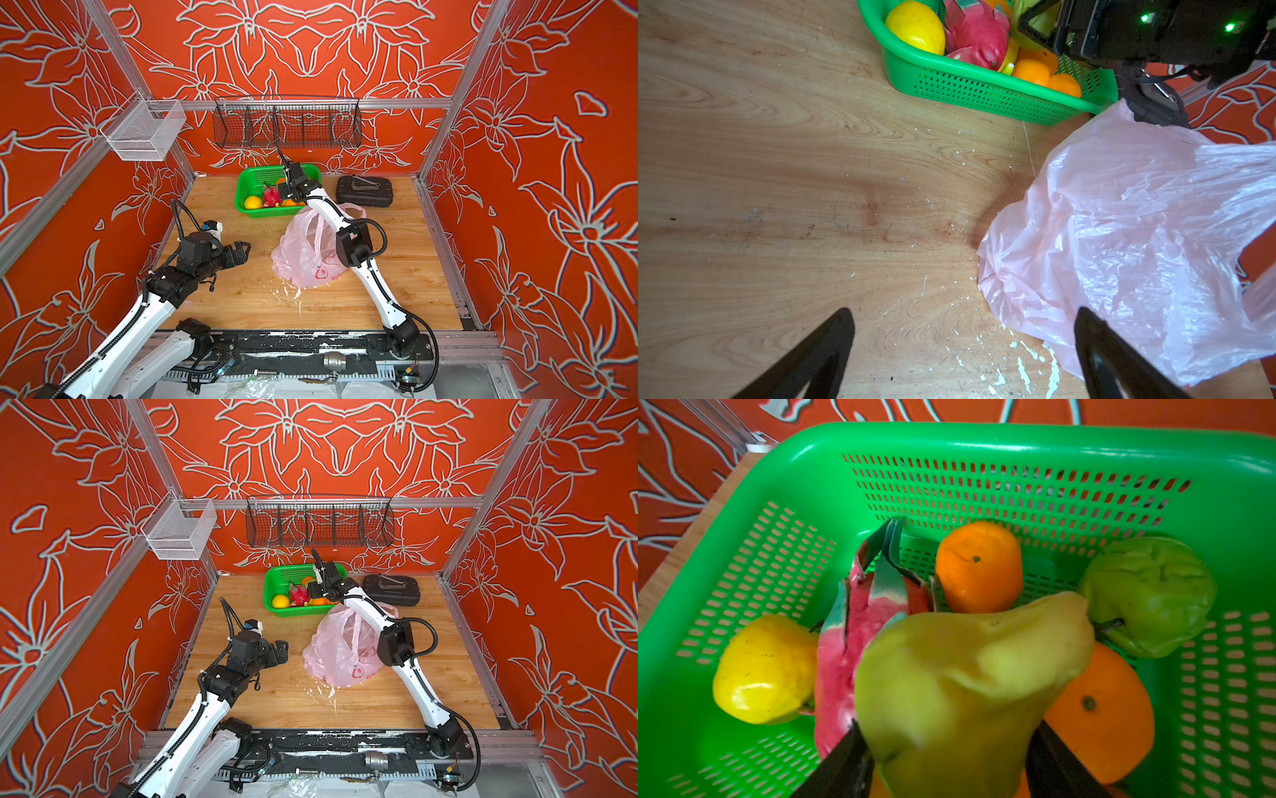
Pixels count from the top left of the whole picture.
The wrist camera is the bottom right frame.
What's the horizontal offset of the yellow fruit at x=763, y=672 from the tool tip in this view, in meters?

left 0.127 m

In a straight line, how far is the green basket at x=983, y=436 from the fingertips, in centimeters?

around 15.7 cm

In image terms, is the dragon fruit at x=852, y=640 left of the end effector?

yes

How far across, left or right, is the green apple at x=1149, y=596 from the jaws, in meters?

right 0.110 m

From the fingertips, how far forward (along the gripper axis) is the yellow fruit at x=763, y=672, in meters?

around 0.055 m

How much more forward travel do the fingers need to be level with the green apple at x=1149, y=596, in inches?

around 1.7 in

